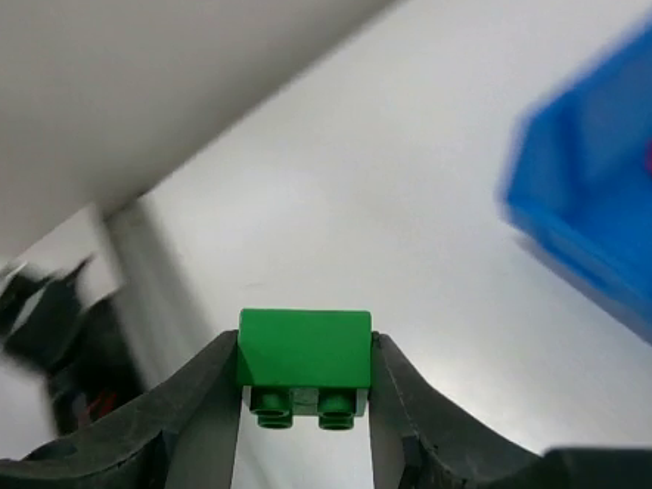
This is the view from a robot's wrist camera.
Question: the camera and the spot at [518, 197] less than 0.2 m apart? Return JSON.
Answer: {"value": false}

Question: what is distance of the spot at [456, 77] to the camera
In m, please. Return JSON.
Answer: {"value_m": 0.624}

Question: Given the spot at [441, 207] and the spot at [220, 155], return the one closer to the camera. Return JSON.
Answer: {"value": "spot at [441, 207]"}

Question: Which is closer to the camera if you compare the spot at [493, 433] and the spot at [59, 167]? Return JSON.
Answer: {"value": "spot at [493, 433]"}

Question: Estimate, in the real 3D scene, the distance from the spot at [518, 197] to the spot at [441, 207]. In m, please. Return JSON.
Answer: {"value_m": 0.102}

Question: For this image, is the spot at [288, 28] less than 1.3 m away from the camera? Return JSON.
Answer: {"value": true}

